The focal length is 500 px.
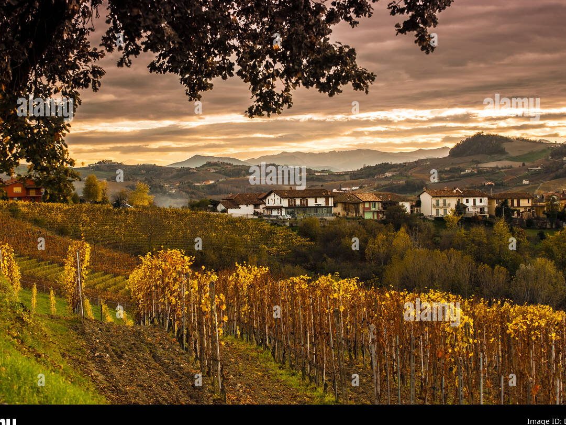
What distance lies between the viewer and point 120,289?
34.4m

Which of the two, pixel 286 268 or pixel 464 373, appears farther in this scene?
pixel 286 268

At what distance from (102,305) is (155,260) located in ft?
16.6

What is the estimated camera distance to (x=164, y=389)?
1063cm

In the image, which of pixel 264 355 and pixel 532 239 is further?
pixel 532 239

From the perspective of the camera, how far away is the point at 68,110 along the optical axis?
10.4m

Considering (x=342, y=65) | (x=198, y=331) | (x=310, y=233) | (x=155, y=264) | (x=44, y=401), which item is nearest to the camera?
(x=44, y=401)

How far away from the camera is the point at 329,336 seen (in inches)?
690

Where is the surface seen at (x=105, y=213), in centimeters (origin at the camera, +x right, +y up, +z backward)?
(-2230, -13, -6249)

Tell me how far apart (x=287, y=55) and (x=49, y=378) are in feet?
23.1

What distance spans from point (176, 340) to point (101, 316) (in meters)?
7.17

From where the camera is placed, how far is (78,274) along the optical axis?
653 inches

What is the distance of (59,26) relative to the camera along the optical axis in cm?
909

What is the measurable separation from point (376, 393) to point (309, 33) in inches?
366

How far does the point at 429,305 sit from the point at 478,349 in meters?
2.02

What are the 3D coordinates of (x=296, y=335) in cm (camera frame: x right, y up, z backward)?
(49, -462, -1887)

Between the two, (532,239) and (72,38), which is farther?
(532,239)

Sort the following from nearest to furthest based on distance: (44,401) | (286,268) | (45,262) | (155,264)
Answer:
(44,401)
(155,264)
(45,262)
(286,268)

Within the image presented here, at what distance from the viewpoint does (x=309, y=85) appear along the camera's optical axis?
10190 mm

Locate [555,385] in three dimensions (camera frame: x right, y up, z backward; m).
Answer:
(7.40, -4.69, -13.76)

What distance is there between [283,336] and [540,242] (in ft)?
198

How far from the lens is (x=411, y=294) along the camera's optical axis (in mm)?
21888

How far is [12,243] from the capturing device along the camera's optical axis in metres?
38.6
